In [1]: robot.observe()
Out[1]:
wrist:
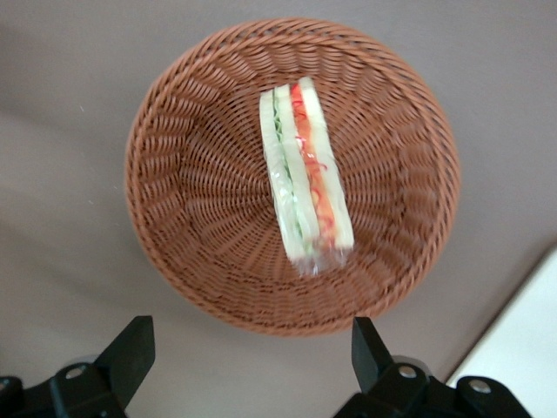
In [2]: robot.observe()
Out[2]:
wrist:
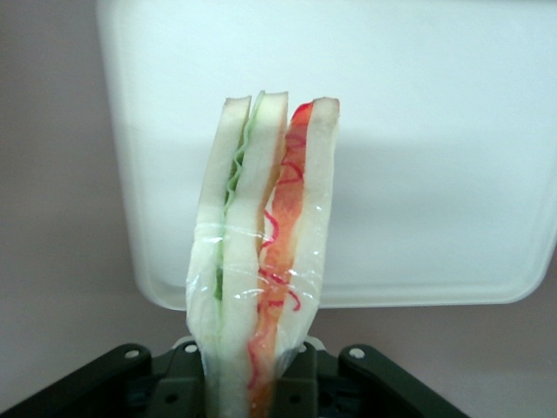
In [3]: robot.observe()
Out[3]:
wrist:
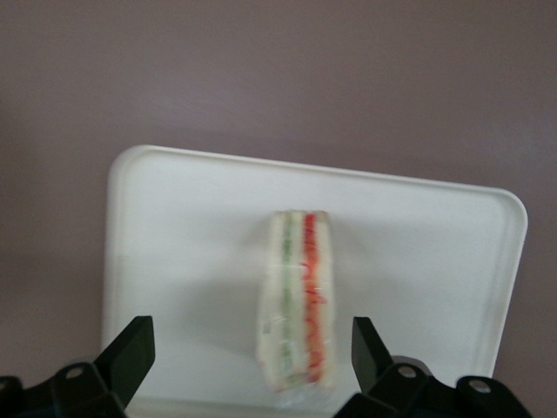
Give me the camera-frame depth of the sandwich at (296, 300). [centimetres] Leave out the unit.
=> 26.8
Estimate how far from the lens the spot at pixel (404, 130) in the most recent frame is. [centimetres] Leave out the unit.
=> 30.2
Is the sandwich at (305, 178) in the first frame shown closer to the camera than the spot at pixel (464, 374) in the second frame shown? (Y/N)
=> Y.
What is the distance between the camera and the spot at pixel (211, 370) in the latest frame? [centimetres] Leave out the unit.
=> 33.0
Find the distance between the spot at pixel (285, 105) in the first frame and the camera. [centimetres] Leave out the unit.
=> 27.1
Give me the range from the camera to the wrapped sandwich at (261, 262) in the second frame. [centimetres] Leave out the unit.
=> 10.9
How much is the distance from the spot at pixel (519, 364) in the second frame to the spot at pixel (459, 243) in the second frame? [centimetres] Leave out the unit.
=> 17.8
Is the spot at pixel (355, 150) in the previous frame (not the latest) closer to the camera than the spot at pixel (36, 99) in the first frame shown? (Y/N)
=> Y.
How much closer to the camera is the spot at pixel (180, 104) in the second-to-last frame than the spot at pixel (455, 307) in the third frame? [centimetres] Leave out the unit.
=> 7.4
